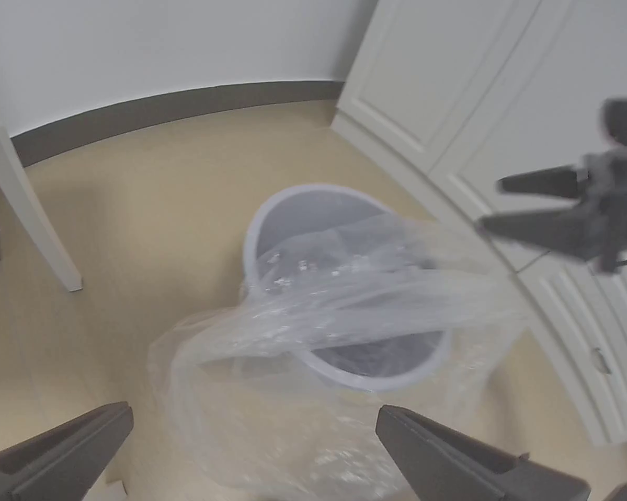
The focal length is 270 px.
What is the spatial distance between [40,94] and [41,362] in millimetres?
584

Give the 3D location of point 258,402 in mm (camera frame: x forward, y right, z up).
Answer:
(358, -75, -226)

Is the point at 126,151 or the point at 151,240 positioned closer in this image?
the point at 151,240

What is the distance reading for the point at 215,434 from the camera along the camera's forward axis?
1.011 ft

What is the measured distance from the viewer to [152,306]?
1.262 ft

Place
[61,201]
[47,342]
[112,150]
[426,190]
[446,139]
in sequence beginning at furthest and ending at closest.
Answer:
[426,190]
[446,139]
[112,150]
[61,201]
[47,342]

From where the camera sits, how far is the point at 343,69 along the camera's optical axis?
1.106 m

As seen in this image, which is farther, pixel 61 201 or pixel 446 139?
pixel 446 139

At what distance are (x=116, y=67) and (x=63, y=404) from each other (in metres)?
0.730

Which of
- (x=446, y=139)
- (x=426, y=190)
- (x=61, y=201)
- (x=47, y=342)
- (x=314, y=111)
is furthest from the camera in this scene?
(x=314, y=111)

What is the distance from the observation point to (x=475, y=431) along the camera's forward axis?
47.6cm

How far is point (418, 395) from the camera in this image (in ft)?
1.521

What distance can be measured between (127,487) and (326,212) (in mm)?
452

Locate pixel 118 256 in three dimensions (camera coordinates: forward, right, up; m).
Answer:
(0.409, -0.350, -0.005)

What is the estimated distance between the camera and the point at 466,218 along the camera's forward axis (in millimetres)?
806

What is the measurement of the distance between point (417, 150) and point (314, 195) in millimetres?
647

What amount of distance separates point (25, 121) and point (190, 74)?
458 mm

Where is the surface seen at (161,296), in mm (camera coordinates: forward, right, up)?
(401, -253, -75)

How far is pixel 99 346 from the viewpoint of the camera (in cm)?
31.0

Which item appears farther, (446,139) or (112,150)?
(446,139)

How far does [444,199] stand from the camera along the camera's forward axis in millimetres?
834

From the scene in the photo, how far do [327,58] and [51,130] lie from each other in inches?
39.47

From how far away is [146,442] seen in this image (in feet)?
0.867
